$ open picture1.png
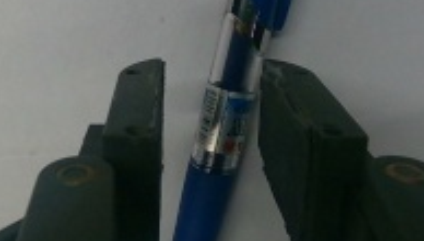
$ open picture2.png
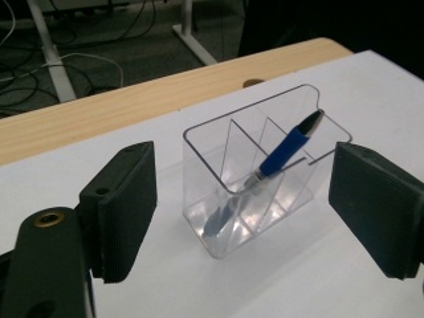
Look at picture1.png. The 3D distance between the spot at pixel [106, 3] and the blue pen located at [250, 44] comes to 4.0 cm.
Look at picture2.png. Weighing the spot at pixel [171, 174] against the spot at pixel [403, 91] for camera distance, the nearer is the spot at pixel [171, 174].
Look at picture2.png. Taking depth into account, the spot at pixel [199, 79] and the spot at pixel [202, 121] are 12.4 cm apart.
